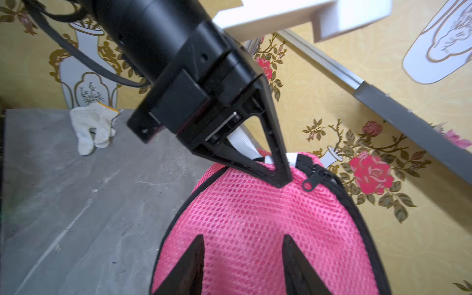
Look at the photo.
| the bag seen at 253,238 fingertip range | 1 in |
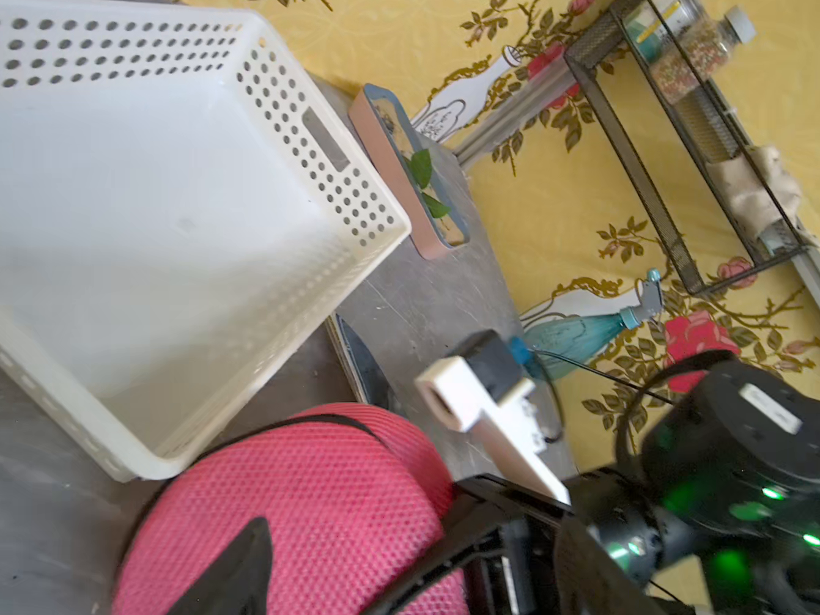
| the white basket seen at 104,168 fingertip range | 14 in |
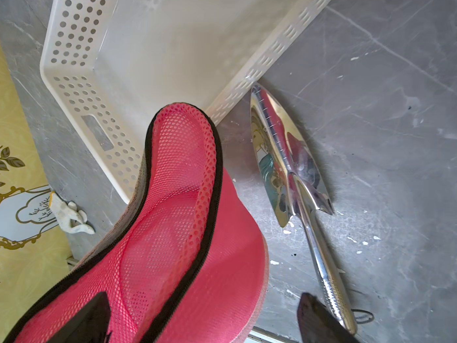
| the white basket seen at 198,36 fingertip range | 11 in |
